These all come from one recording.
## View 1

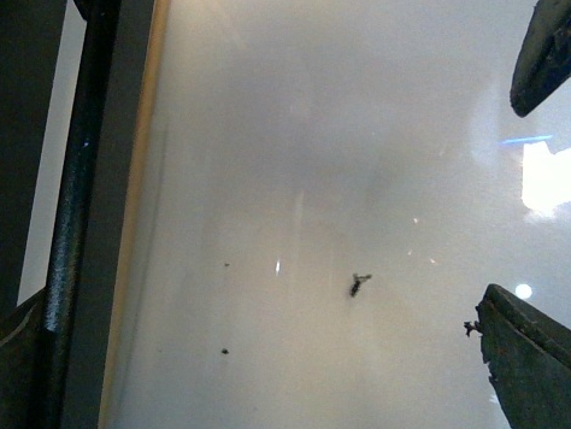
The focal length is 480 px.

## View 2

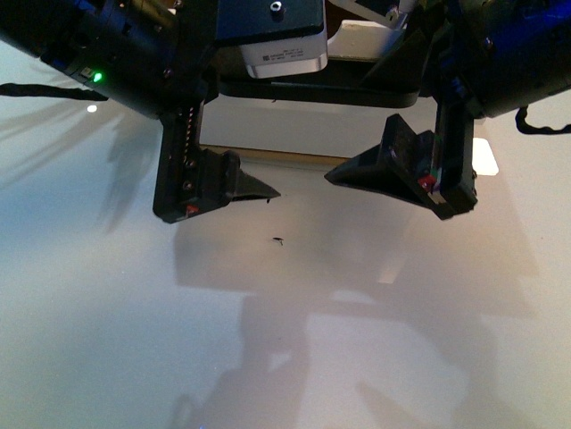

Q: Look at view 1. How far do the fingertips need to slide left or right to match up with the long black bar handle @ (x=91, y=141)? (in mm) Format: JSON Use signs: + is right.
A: {"right_mm": -34}
